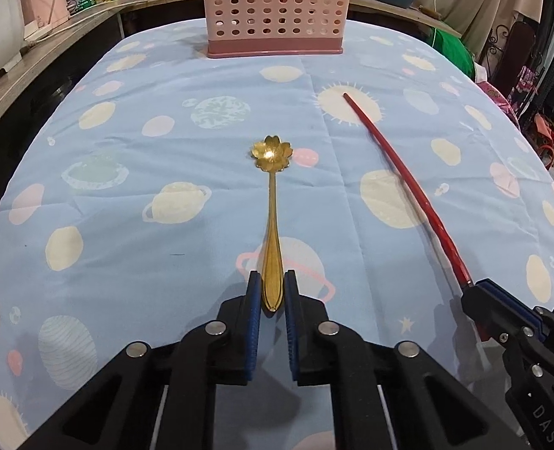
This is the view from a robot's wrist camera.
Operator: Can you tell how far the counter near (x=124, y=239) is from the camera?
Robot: About 5.5 inches
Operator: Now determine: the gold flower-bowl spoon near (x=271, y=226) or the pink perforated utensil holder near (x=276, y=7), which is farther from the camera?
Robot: The pink perforated utensil holder
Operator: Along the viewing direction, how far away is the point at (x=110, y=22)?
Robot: About 16.3 inches
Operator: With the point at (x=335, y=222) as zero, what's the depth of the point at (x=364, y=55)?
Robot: About 5.6 inches
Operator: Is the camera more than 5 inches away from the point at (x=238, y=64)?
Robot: Yes
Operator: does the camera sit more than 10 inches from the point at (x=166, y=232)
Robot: No
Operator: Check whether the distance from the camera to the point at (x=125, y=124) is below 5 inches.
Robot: No
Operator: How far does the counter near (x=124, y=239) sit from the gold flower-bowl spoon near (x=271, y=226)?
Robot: About 3.6 inches
